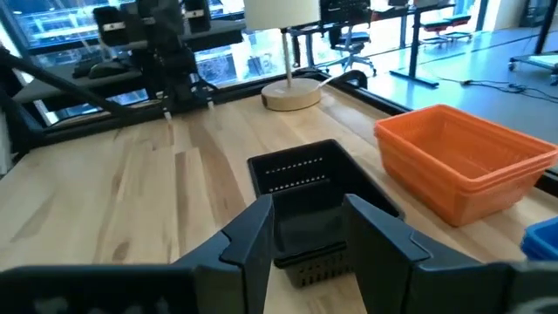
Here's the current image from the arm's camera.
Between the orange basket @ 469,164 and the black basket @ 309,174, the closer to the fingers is the black basket.
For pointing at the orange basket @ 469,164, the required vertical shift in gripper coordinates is down.
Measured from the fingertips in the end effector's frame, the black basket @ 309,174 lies 2.1 cm right, 9.2 cm down and 24.1 cm forward.
